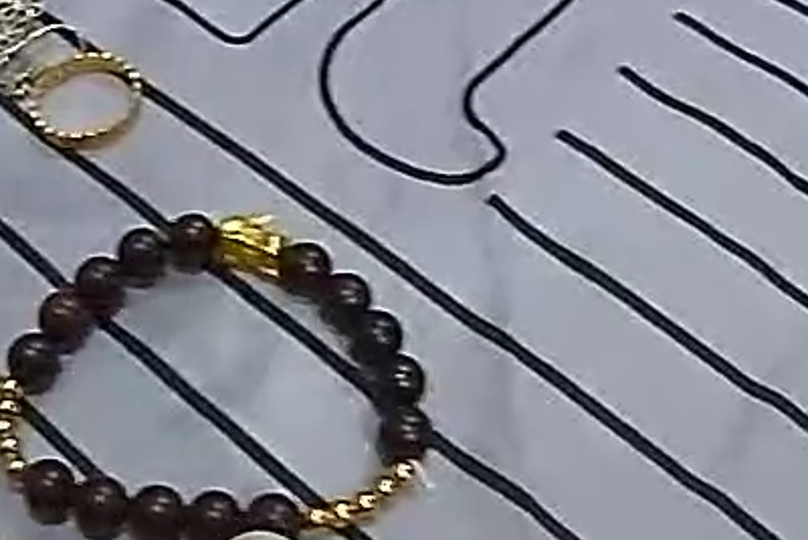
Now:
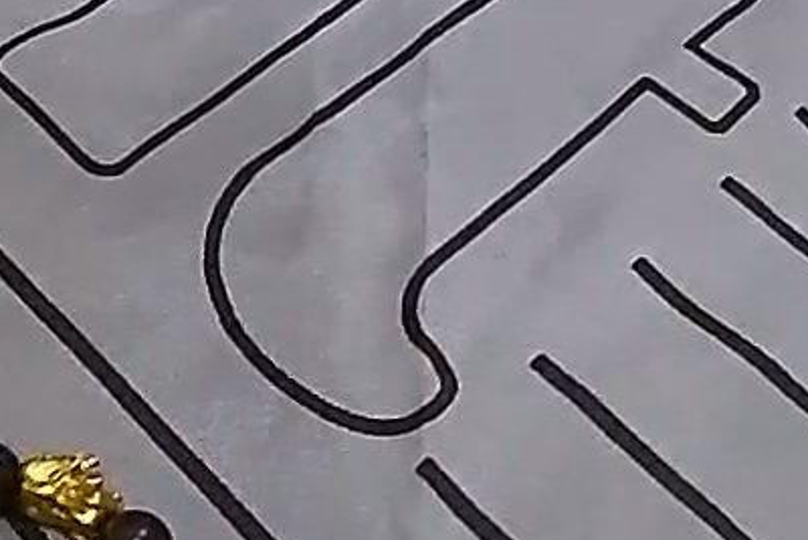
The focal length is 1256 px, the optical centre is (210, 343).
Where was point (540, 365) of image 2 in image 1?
[562, 135]
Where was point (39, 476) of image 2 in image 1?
[232, 230]
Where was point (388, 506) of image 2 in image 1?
[473, 232]
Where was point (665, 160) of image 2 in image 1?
[633, 5]
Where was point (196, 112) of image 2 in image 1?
out of view
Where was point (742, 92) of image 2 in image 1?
out of view
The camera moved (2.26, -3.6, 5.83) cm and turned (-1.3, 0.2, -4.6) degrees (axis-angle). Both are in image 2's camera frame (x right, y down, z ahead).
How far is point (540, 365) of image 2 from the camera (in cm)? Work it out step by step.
Match in image 1: (562, 135)
Lens distortion: too large to triangulate
Depth by eye ≈ 14.0 cm
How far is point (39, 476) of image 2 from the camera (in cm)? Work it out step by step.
Match in image 1: (232, 230)
Lens distortion: small
Corrected for the turn = (232, 230) rotated by (1.3, -0.2, 4.6) degrees = (238, 203)
Shift in y = 203 - 476 = -273 px
Pixels from centre = 203 - 343 = -140 px
Depth = (focal length * move down - pixels from centre * move ahead) / shift = (1256 * (-3.6) - (-140) * 5.83) / (-273) = (-4521.6 - (-816.2)) / (-273) = -3705.4 / (-273) = 13.6 cm
